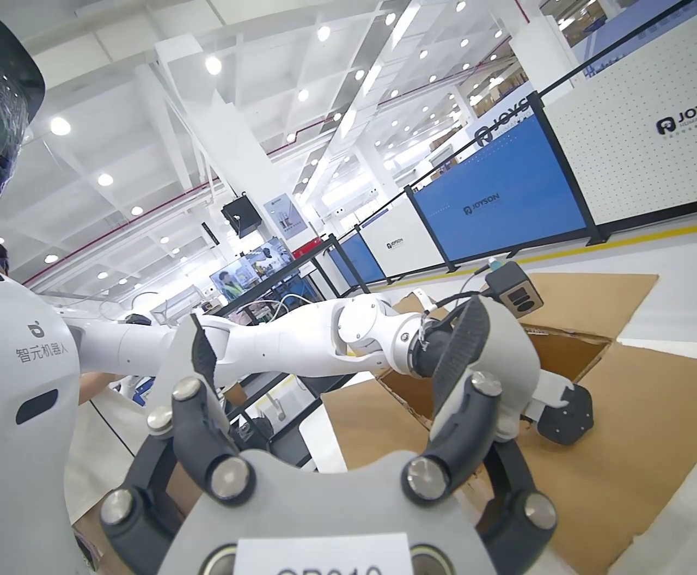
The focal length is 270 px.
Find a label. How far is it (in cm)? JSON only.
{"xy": [383, 554], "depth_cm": 5.0}
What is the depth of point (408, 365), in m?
0.30
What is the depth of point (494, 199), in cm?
244.0
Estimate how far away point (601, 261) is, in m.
1.62
